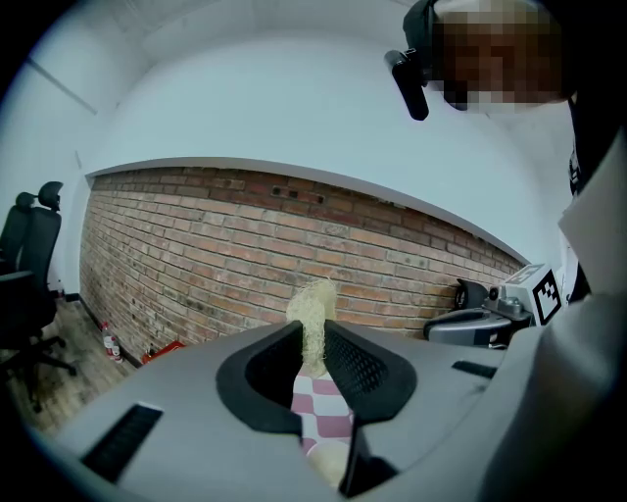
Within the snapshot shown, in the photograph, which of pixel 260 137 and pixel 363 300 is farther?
pixel 363 300

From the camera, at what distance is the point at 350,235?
619 millimetres

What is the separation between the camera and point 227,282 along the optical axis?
0.587 m

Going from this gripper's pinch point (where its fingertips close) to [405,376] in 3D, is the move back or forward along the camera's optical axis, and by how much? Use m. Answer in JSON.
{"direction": "back", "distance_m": 0.071}

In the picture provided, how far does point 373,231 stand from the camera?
0.625 m

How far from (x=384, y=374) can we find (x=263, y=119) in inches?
30.63

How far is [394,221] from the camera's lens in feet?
2.072

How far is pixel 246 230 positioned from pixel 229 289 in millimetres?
266

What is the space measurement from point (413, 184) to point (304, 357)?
2.160 ft

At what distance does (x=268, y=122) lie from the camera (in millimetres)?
485

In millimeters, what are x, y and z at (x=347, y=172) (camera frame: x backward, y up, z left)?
(-484, 276, -121)

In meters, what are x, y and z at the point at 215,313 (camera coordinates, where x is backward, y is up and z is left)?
(-0.577, -0.289, 0.446)

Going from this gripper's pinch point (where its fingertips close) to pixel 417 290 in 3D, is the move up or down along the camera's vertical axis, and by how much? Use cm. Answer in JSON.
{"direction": "down", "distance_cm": 14.4}

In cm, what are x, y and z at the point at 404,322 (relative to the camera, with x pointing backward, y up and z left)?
(-60.9, -34.7, -43.7)

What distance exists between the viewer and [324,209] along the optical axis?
2.035 feet

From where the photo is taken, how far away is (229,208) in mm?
605

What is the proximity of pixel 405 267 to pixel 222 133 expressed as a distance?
1000mm

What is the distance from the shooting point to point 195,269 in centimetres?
58.4

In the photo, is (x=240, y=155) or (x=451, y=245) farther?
(x=451, y=245)

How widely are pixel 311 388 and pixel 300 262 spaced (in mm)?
453

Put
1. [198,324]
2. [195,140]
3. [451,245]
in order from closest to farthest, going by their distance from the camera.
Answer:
[195,140] < [198,324] < [451,245]

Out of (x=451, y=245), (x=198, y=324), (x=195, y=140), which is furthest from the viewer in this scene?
(x=451, y=245)

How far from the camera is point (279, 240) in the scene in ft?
1.985

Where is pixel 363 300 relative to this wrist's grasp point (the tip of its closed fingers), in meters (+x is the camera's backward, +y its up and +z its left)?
(-0.497, -0.166, -0.212)

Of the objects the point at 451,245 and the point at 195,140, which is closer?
the point at 195,140

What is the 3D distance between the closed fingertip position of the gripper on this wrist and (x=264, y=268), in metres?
0.531

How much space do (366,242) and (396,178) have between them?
28.4cm
